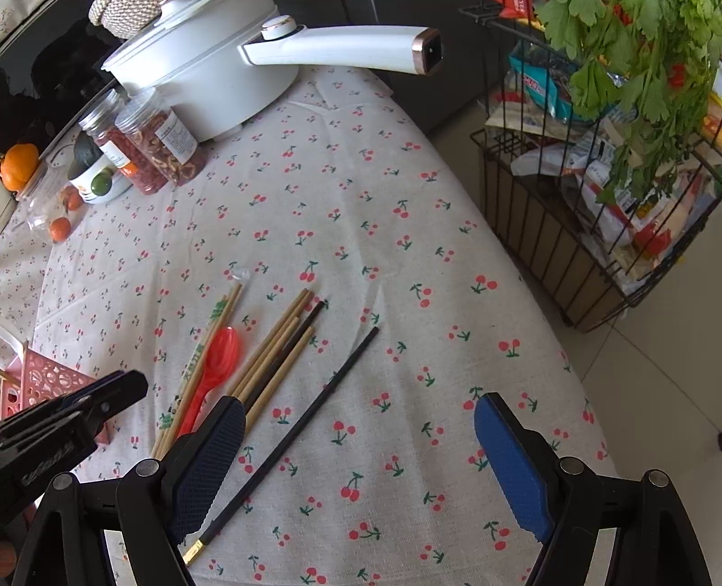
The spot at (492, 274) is 0.000 metres above the table.
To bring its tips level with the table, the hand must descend 0.068 metres.
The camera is 0.197 metres above the table.
